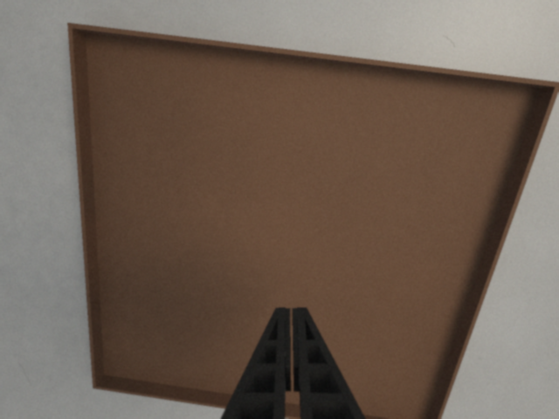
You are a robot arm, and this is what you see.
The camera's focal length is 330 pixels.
[request] What's the forward offset of the tray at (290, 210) from the fingertips along the tool axis?
[reply] Projected onto the approach axis, the distance from the fingertips to the tray comes to 0.074 metres.
[request] fingertips to the spot at (5, 358), forward component along the approach axis only?
[reply] Looking down the gripper's axis, the fingertips are behind the spot at (5, 358) by 0.086 metres.
[request] Need to align with the tray: what's my horizontal and vertical correction?
[reply] Lining the jaws up with the tray requires a translation of 0.000 metres to the left and 0.027 metres up.
[request] Fingertip proximity: the spot at (349, 224) or the spot at (142, 177)?
[reply] Weighing the spot at (349, 224) against the spot at (142, 177), the one closer to the hand is the spot at (349, 224).
[request] how much do we translate the arm in the plane normal to the approach direction to target the spot at (5, 358)
[reply] Centering the claw on the spot at (5, 358) means moving it 0.232 metres to the left and 0.106 metres down.
